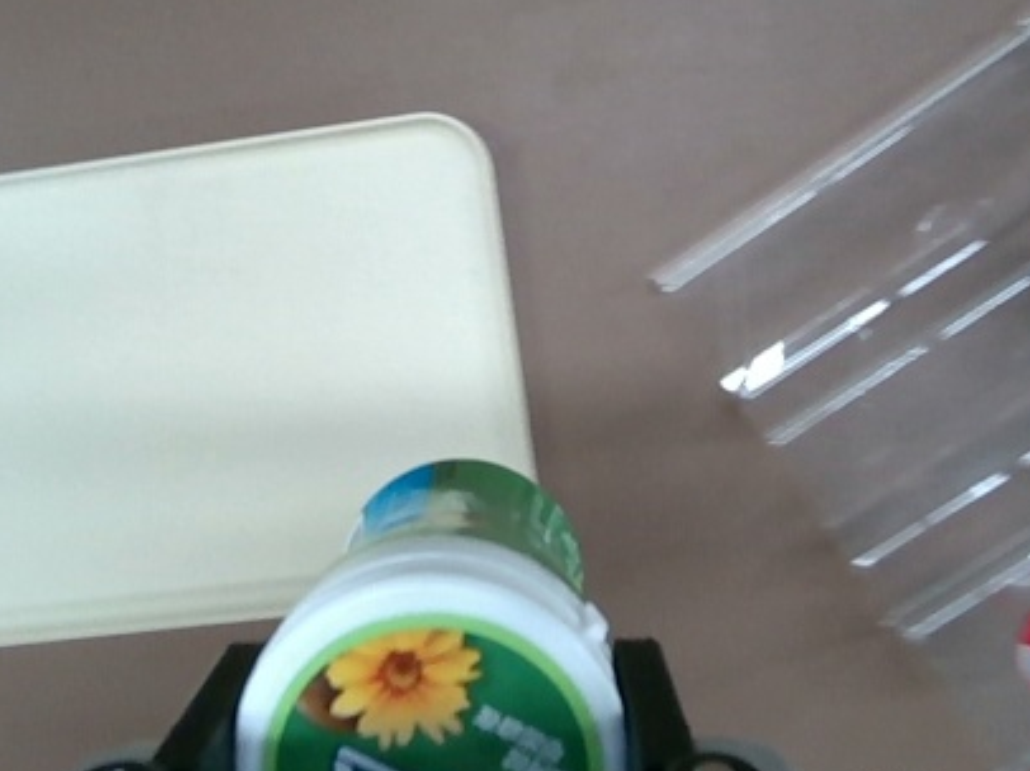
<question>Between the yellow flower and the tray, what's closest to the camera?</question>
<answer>yellow flower</answer>
